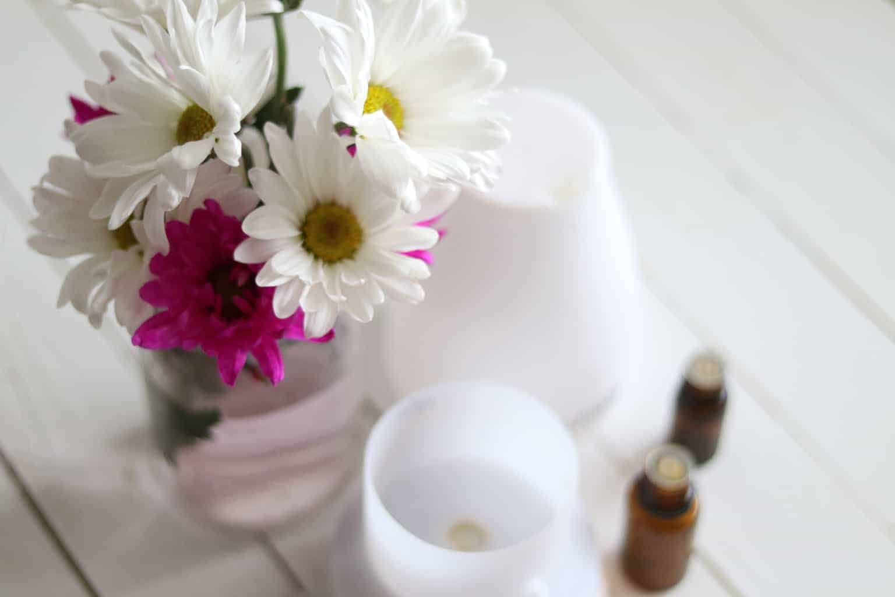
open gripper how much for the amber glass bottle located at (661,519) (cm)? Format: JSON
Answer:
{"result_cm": 2.5}
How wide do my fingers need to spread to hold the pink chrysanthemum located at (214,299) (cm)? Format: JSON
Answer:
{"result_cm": 5.9}
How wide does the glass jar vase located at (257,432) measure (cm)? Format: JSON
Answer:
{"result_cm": 7.4}
